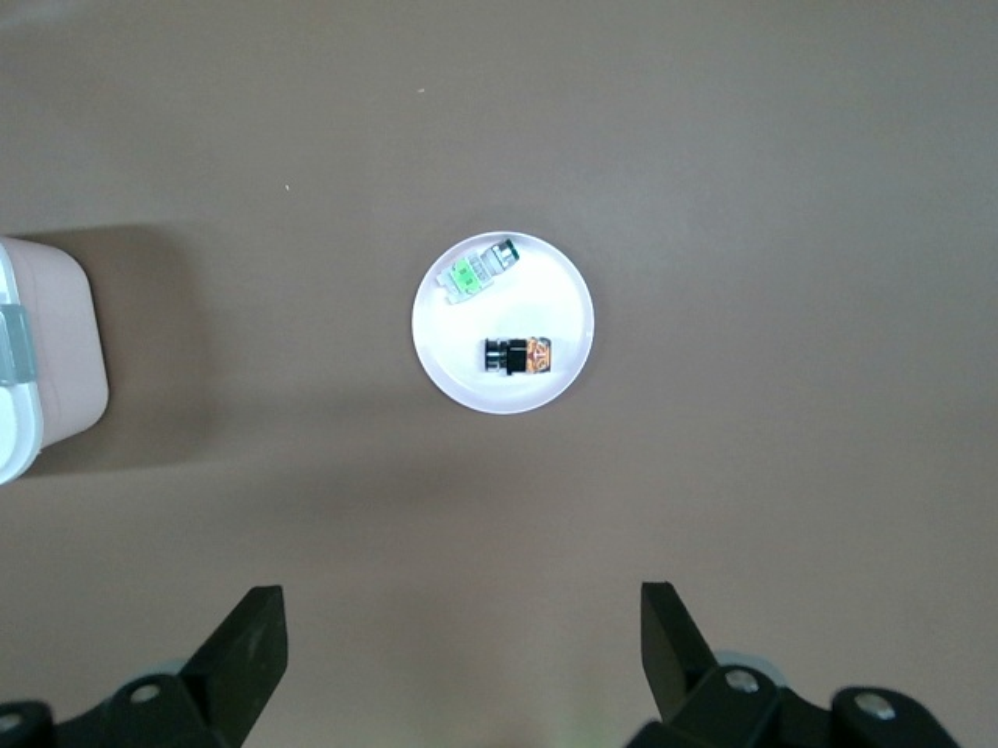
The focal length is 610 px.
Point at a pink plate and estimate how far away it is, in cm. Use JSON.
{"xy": [549, 296], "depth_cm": 62.5}
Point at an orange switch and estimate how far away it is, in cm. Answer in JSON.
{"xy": [520, 356], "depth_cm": 62.8}
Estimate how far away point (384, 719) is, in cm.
69.6
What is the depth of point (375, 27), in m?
0.593
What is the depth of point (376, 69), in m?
0.598
